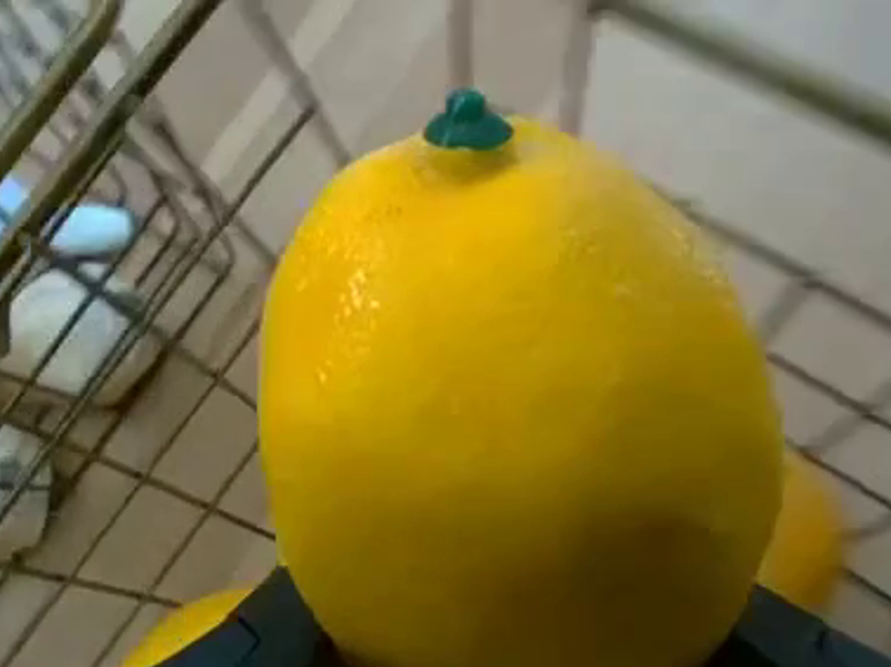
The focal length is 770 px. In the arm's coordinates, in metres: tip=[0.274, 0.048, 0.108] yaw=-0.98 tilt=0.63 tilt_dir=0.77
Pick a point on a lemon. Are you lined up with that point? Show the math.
Lemon: at (519, 425)
Going straight down, the gripper lands at: (485, 565)
Gap right in the picture ≈ 0.006 m
Gap up in the picture ≈ 0.007 m
Picture right, in the arm's axes = (cos(yaw), sin(yaw)) = (cos(-0.98), sin(-0.98)) = (0.557, -0.830)
Picture up, in the arm's axes = (-sin(yaw), cos(yaw)) = (0.830, 0.557)
Move = gap right × picture right + gap up × picture up = 0.006 × (0.557, -0.830) + 0.007 × (0.830, 0.557) = (0.009, -0.001) m
New position = tip + move = (0.274, 0.048) + (0.009, -0.001) = (0.283, 0.047) m
Distance to move = √(0.009² + (-0.001)²) = 0.009 m
Lined up (within 0.02 m)? 0.009 < 0.02, so yes
